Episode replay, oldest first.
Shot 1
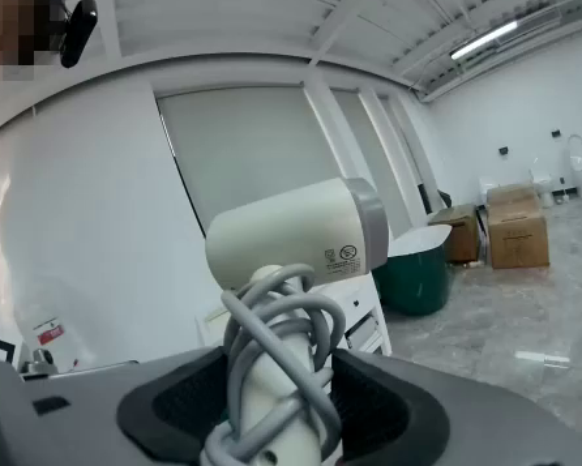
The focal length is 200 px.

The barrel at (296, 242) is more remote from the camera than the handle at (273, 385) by 4.7 cm.
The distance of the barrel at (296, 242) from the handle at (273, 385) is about 7.2 cm.
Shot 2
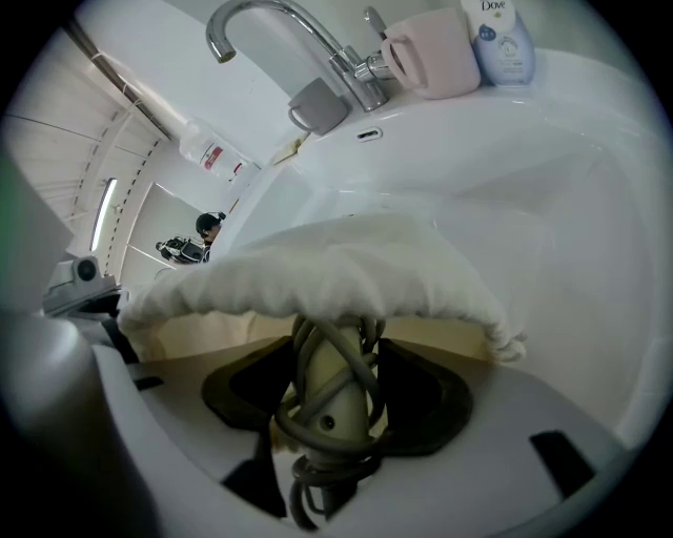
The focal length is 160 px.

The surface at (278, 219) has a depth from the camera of 43.7 cm.
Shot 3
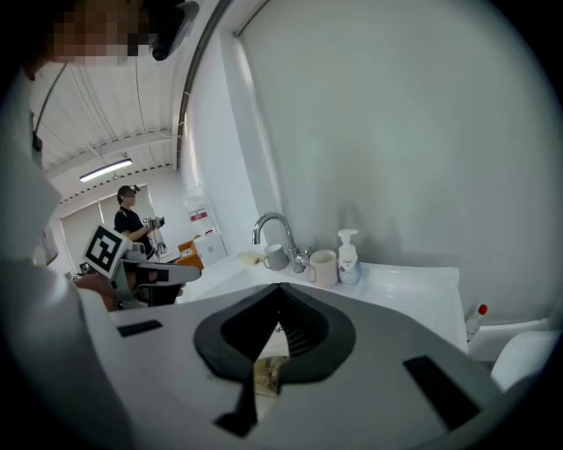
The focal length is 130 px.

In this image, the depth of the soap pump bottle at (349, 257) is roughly 32.9 cm.
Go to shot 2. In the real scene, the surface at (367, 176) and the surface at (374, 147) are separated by 6.7 cm, point to point.
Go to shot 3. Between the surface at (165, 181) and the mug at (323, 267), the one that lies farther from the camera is the surface at (165, 181).
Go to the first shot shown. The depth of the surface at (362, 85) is 259.5 cm.
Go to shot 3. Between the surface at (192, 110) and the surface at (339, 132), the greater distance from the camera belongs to the surface at (192, 110).
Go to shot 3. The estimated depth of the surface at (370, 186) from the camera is 40.7 cm.
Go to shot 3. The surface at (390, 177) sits 35.2 cm from the camera.
